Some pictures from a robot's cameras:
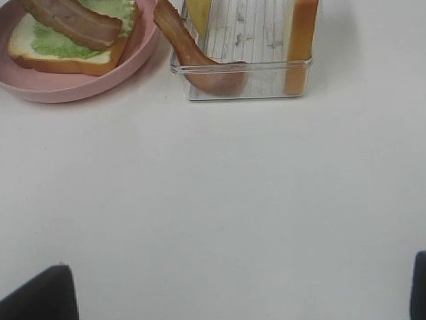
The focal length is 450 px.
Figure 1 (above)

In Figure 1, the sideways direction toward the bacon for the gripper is left.
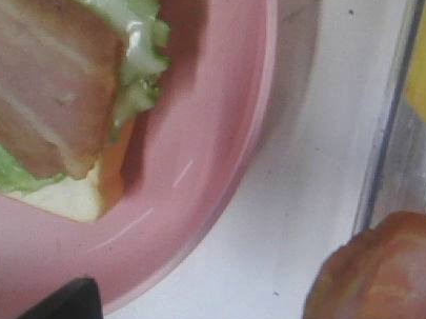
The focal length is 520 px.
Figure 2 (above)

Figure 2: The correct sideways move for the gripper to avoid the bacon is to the right.
